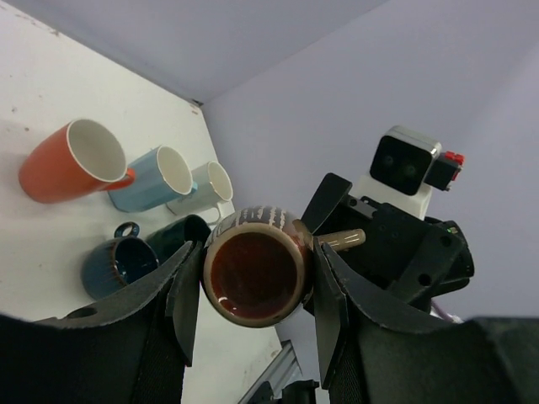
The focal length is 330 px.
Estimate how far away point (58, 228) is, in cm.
40.8
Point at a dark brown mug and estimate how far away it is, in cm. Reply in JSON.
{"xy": [257, 275], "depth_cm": 13.2}
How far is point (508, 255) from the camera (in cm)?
73.4
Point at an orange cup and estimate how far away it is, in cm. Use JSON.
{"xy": [94, 157], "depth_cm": 41.2}
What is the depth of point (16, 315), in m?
0.331
